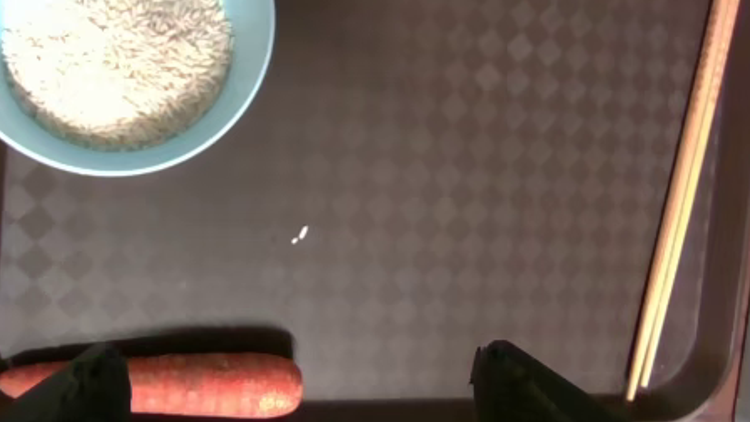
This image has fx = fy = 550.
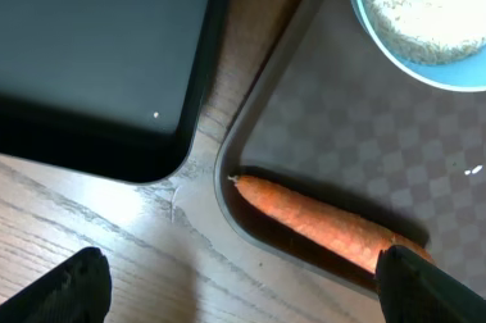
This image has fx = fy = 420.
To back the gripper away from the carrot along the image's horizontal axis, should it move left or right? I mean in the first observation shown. right
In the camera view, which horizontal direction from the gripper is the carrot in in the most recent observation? right
